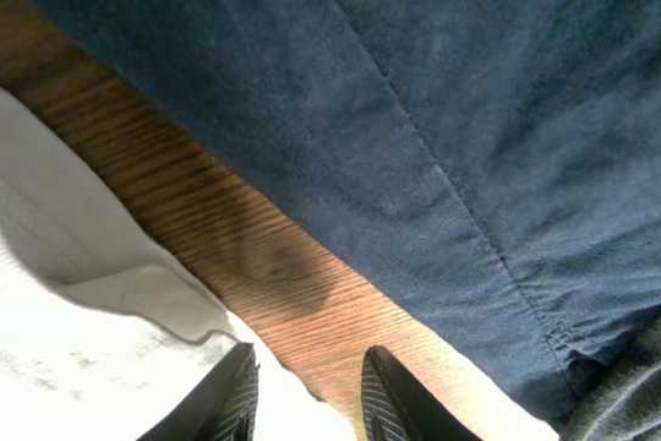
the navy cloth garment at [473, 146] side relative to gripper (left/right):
right
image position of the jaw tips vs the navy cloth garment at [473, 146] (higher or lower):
lower
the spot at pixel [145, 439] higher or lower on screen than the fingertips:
lower
